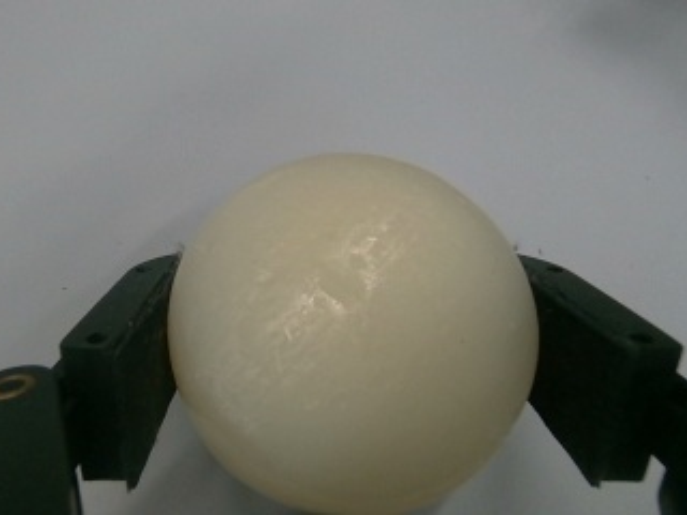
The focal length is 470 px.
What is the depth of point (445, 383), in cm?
6.3
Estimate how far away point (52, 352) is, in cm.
11.6
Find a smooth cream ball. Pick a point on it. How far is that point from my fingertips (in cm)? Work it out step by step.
Where the fingertips would meet: pixel (331, 288), depth: about 11.4 cm
Smooth cream ball: pixel (353, 327), depth: about 6.4 cm
Forward = object depth - fingertip depth = 6.4 - 11.4 = -5.0 cm
Right of the fingertips: about -0.1 cm
Down from the fingertips: about 0.2 cm
Total distance = sqrt(forward^2 + right^2 + down^2) = sqrt((-5.0)^2 + (-0.1)^2 + 0.2^2) = 5.0 cm
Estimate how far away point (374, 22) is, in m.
0.16
